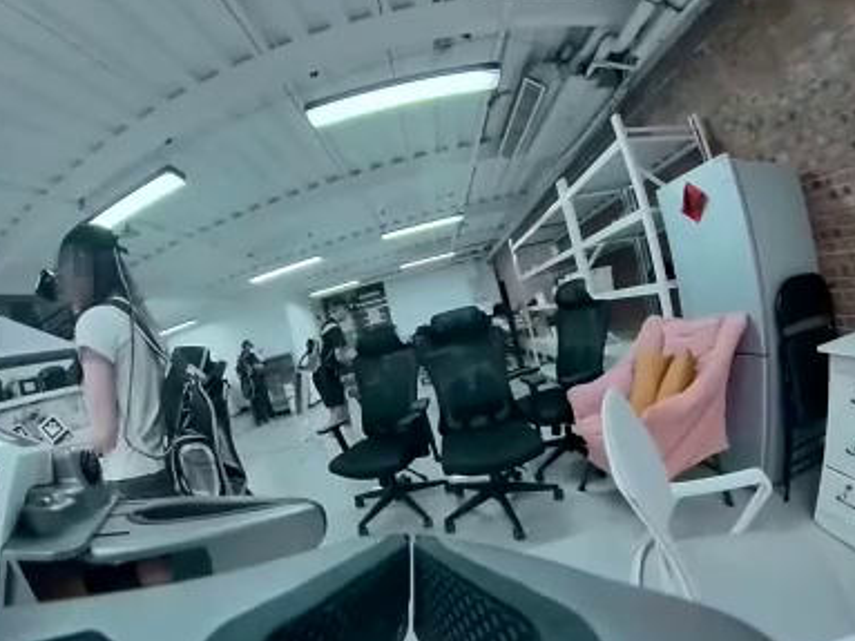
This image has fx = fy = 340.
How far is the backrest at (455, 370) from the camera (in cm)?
198.2
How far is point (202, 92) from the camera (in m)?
1.521
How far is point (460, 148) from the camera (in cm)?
327.9
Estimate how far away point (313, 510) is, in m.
0.137
